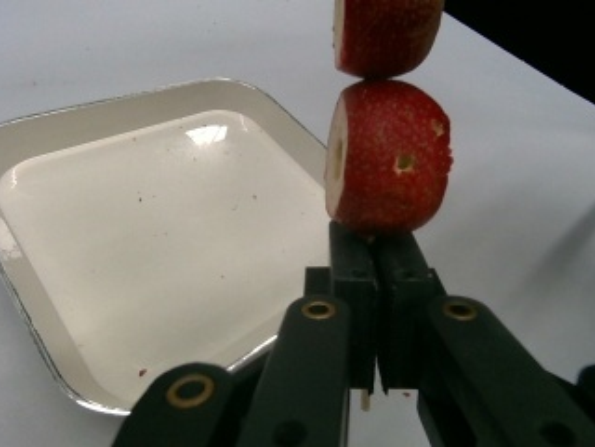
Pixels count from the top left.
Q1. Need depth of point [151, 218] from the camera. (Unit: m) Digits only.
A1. 0.187

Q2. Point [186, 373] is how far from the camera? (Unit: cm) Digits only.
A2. 6.2

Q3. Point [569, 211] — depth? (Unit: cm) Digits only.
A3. 26.0

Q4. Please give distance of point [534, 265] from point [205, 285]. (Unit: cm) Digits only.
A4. 18.1

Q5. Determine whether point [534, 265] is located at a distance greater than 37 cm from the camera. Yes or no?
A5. no

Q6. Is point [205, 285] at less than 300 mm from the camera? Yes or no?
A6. yes

